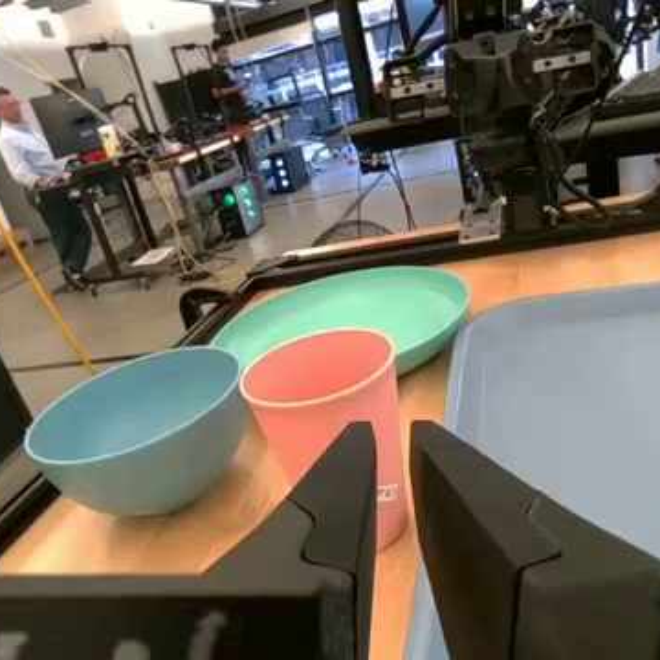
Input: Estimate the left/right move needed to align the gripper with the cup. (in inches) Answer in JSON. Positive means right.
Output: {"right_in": -1.0}
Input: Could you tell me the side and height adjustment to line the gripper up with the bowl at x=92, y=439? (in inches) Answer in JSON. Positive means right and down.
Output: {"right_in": -7.4, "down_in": 6.6}
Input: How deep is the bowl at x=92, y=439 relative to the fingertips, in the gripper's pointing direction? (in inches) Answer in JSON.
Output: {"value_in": 11.5}
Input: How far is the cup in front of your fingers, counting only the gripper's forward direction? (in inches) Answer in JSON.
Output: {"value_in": 5.8}
